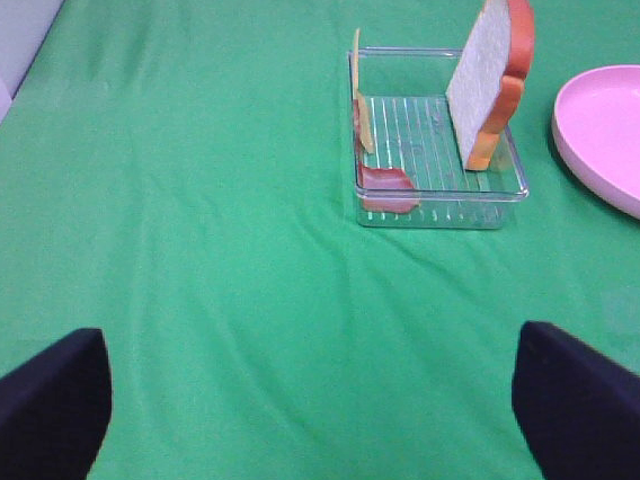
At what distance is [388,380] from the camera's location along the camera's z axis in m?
0.383

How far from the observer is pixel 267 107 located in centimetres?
55.2

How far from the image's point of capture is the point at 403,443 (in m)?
0.358

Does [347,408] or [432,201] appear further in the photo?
[432,201]

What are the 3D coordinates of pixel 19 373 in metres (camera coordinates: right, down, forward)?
(-0.051, 0.023, 0.095)

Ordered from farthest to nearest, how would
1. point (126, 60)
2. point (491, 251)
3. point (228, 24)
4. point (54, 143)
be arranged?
point (228, 24), point (126, 60), point (54, 143), point (491, 251)

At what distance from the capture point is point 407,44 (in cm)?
62.8

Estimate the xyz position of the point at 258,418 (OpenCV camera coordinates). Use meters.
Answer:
(-0.040, 0.115, 0.364)

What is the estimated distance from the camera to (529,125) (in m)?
0.550

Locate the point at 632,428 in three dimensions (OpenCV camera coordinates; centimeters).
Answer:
(4.6, 2.8, 8.4)

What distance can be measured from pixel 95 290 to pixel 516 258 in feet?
1.074

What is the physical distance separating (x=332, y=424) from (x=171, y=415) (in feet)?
0.340

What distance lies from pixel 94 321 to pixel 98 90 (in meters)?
0.269

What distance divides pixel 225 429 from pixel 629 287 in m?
0.318

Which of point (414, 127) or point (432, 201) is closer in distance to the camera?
point (432, 201)

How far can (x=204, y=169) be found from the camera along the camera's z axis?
1.629ft

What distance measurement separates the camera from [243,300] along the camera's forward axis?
1.364ft

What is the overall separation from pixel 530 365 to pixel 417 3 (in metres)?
0.652

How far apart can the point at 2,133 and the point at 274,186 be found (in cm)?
26.2

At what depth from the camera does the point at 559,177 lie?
50.8 centimetres

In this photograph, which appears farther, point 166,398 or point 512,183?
point 512,183

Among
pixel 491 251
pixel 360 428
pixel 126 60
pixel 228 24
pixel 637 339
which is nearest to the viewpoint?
pixel 360 428

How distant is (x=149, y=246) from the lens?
17.41 inches
